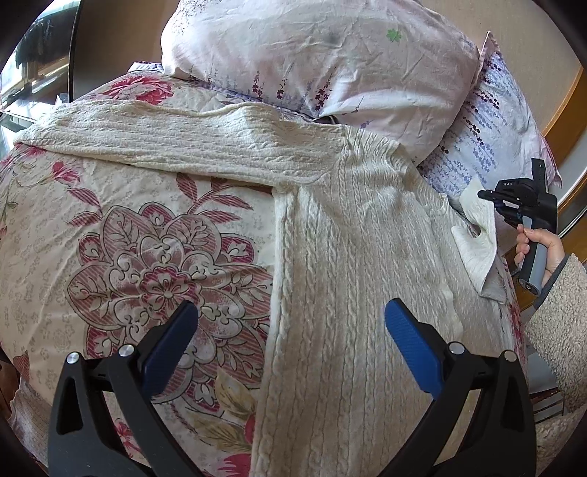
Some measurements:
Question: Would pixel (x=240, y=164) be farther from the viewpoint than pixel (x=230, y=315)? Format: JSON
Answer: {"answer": true}

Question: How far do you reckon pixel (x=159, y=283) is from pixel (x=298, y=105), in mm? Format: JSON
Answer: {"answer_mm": 317}

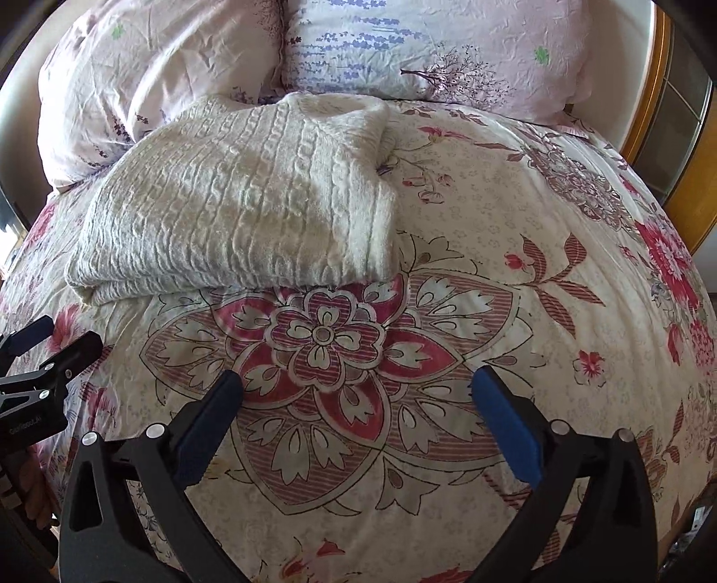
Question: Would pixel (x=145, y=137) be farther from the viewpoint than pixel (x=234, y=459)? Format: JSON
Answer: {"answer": true}

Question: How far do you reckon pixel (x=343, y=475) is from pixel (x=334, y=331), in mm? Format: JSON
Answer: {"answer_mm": 63}

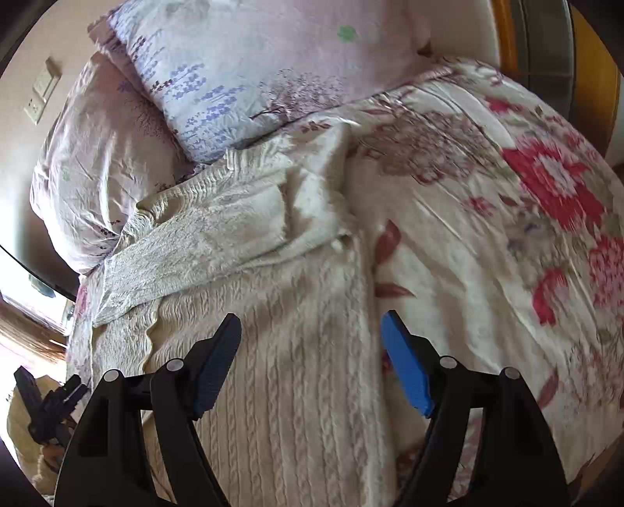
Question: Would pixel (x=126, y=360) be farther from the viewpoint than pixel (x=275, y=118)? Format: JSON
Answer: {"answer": false}

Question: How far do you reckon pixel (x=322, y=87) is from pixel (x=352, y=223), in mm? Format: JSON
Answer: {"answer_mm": 212}

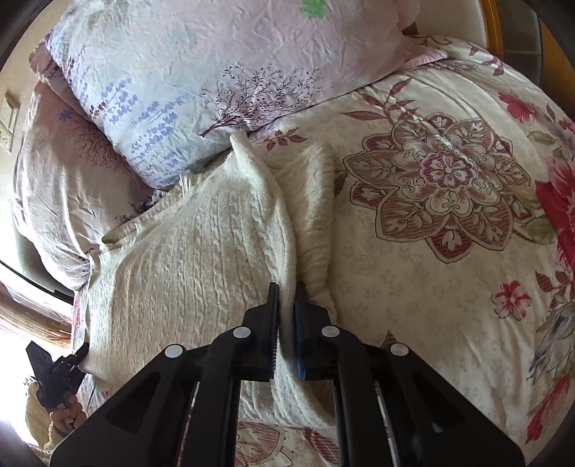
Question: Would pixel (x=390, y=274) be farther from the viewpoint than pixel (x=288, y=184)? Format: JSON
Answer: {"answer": false}

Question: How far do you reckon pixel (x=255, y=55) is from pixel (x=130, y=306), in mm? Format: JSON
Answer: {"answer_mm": 262}

